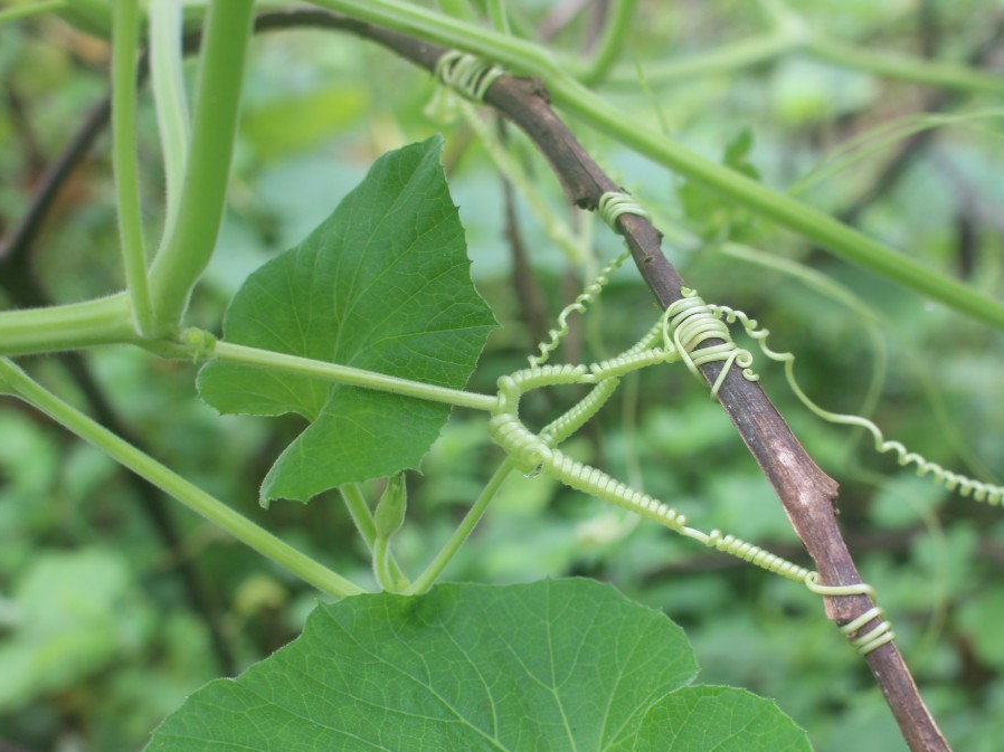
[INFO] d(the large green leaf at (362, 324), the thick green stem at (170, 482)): 61 mm
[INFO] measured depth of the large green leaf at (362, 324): 400 mm
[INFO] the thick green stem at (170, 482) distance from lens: 402 mm
